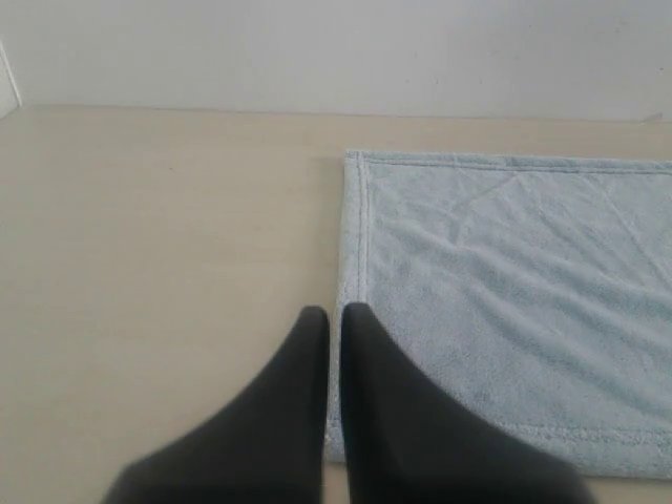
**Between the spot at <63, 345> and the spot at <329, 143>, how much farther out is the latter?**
25.2 cm

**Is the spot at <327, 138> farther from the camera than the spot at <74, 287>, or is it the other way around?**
the spot at <327, 138>

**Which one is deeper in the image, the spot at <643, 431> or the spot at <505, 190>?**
the spot at <505, 190>

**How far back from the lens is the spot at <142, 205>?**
48.1 cm

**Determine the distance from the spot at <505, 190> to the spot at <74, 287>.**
38.9 cm

